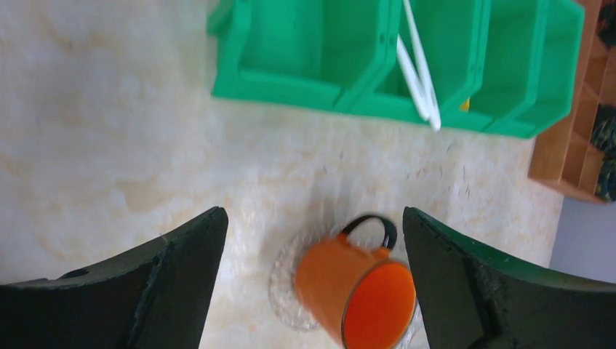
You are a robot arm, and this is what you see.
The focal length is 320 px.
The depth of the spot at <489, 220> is 50.4 centimeters.
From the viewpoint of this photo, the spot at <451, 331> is 9.7 centimeters away.
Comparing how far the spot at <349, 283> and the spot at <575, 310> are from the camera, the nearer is the spot at <575, 310>.
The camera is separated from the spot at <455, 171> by 44.1 centimeters.
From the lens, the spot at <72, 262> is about 22.3 centimeters away.
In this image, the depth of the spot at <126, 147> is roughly 23.2 centimeters.
